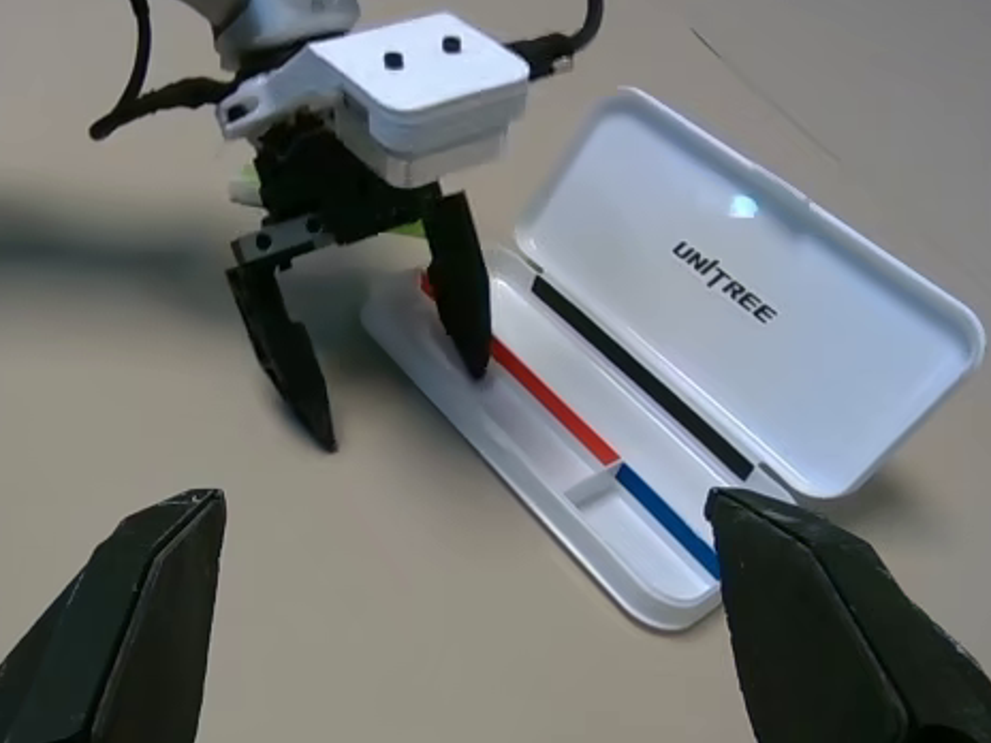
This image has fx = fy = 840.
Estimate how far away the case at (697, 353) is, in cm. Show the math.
Real size ≈ 18.7 cm
Edges: (544, 185), (829, 497)
Size in the image = √((829 − 544)² + (497 − 185)²) = 423 px
Distance from the camera = focal length × real size ÷ size in the image = 840 × 18.7 ÷ 423 = 37.1 cm
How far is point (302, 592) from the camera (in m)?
0.276
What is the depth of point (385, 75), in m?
0.234
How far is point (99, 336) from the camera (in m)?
0.335
